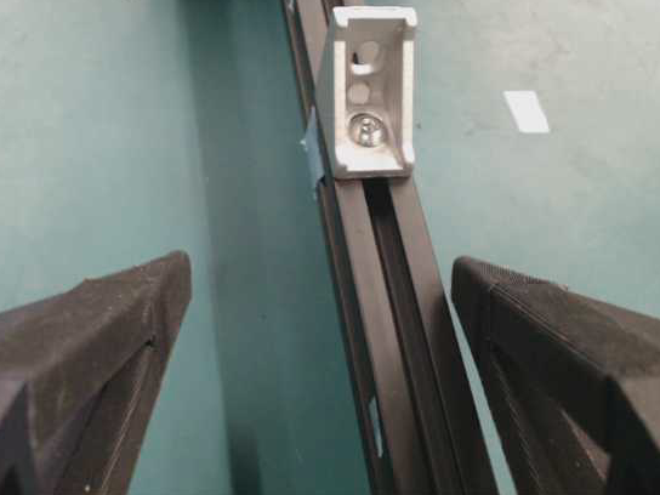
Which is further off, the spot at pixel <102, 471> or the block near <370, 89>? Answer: the block near <370, 89>
